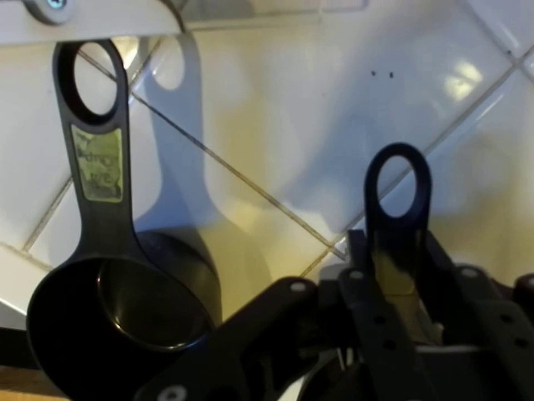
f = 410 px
> How far does the yellow handle label near (99,148) extend at its longest?
(1) 23 mm
(2) 46 mm
1
> Width of the yellow handle label near (99,148) greater than 30 mm?
(1) No
(2) Yes
1
